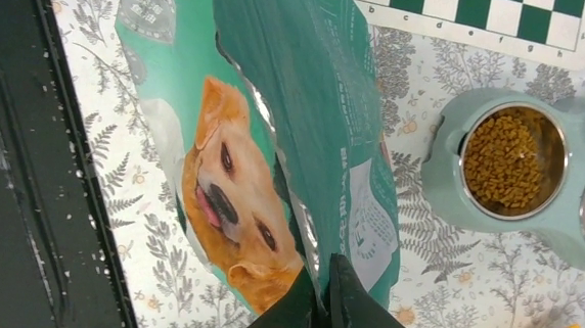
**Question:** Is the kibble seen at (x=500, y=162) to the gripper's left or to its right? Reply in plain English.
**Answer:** With respect to the fingers, the kibble seen at (x=500, y=162) is located on the right.

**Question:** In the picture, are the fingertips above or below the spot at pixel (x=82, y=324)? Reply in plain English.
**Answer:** The fingertips appear above the spot at pixel (x=82, y=324) in the picture.

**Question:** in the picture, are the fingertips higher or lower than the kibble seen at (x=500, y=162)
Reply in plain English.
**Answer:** In the picture, the fingertips appear lower than the kibble seen at (x=500, y=162).

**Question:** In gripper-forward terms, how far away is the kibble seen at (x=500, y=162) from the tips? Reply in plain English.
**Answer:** The along-axis distance from the fingertips to the kibble seen at (x=500, y=162) works out to 10.1 in.

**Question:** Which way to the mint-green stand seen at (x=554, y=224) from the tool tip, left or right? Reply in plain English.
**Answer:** For alignment with the mint-green stand seen at (x=554, y=224), the direction of travel is right.

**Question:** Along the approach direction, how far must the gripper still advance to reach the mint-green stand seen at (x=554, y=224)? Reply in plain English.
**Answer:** Measured along the approach axis, the fingertips are short of the mint-green stand seen at (x=554, y=224) by 7.9 in.

